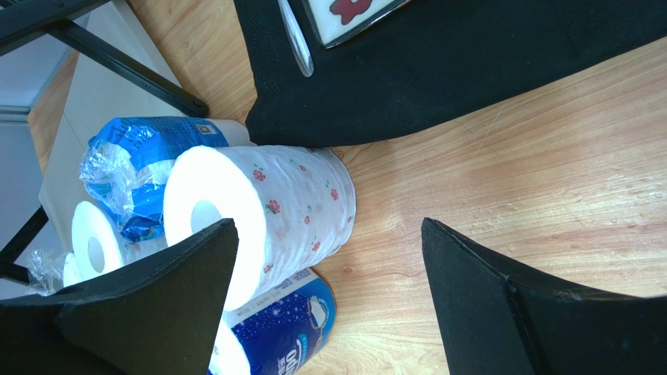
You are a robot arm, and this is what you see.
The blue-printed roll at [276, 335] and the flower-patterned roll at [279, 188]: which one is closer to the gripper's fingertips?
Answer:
flower-patterned roll
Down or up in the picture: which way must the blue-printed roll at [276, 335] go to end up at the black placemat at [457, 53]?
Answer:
up
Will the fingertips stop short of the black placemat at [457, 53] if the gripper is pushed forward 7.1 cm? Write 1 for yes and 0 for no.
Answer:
1
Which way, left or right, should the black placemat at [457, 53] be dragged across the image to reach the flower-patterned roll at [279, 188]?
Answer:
left
